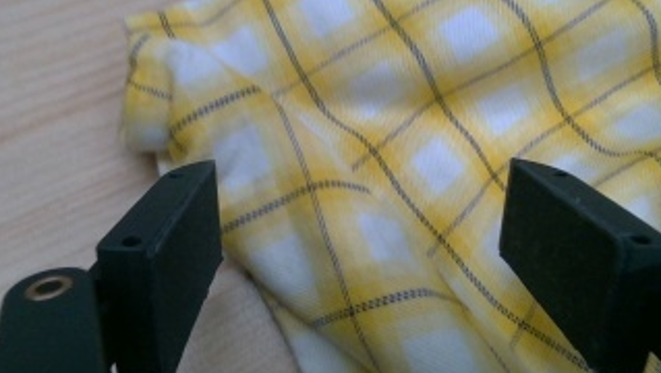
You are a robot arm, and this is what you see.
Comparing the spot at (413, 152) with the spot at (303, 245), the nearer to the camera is the spot at (303, 245).
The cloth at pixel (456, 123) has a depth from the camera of fourteen centimetres.
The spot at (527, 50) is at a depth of fifteen centimetres.
